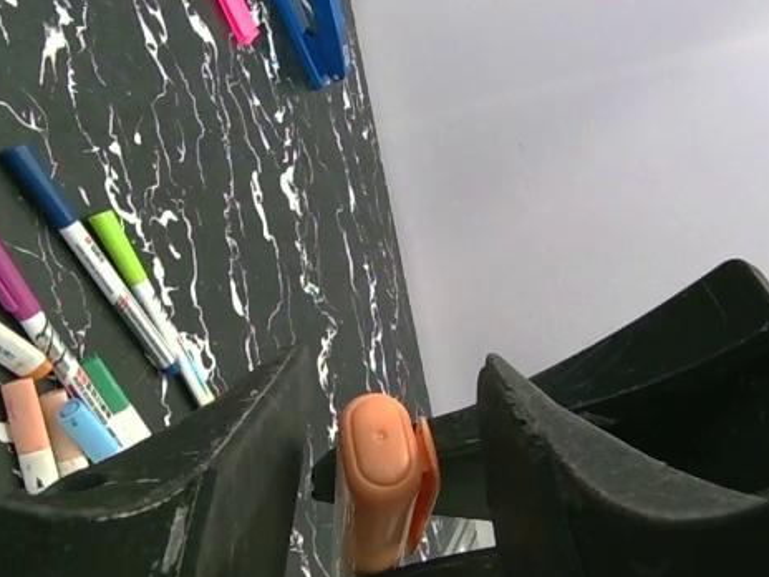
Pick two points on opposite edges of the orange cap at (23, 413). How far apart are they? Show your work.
Physical size ≈ 3.1 cm
Endpoints: (15, 380), (33, 452)
Size in the image = √((33 − 15)² + (452 − 380)²) = 74 px
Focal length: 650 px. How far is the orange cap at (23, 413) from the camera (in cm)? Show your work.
Distance from the camera = focal length × physical size / size in the image = 650 × 3.1 / 74 = 27.2 cm
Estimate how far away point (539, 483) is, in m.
0.08
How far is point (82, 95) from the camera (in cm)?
33.5
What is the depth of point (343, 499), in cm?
12.3
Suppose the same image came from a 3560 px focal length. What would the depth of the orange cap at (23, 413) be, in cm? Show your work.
Distance from the camera = focal length × physical size / size in the image = 3560 × 3.1 / 74 = 149.1 cm
